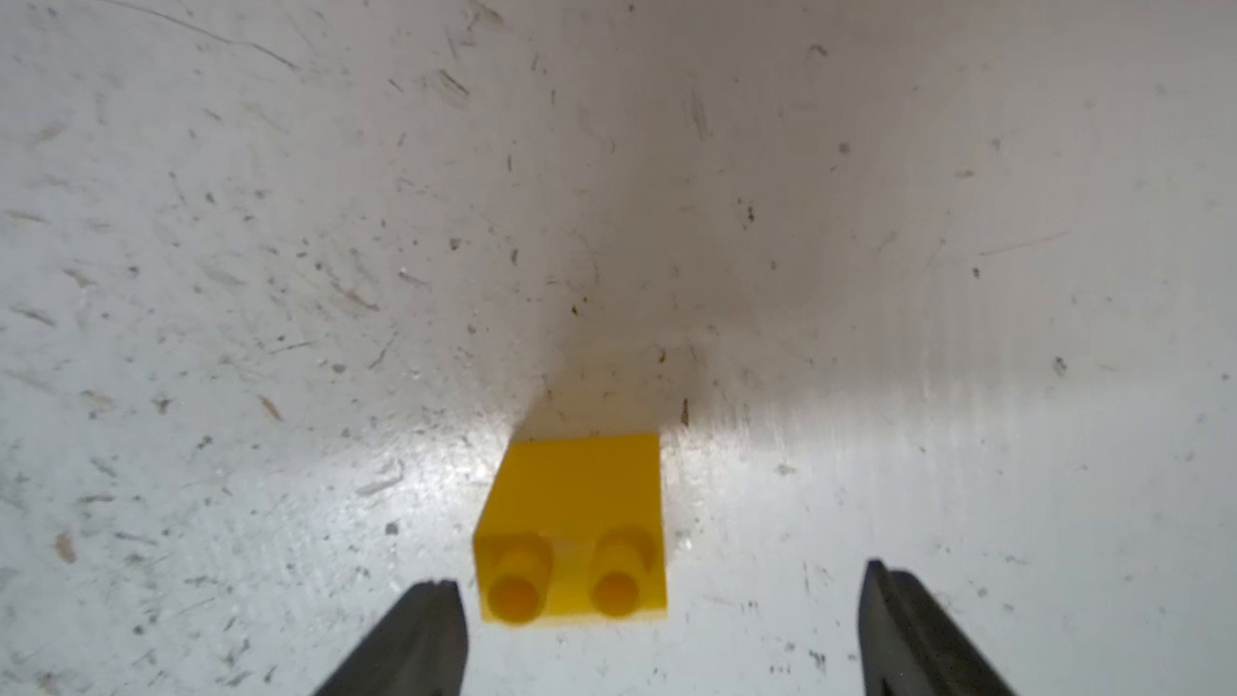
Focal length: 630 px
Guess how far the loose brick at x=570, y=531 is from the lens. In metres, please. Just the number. 0.108
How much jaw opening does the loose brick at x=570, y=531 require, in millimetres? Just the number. 32
